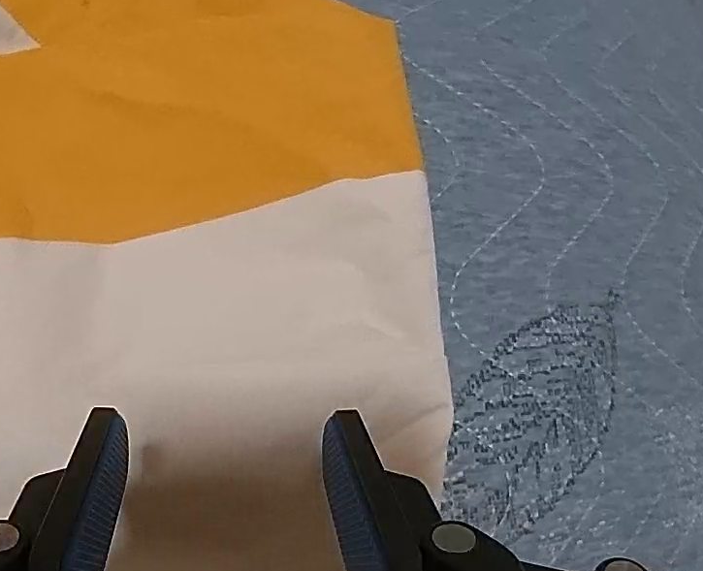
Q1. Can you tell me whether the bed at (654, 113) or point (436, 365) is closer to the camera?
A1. point (436, 365)

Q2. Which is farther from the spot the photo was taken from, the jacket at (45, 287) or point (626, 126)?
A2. point (626, 126)

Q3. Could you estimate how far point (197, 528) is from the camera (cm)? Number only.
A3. 16.3

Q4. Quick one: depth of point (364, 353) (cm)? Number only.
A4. 19.7

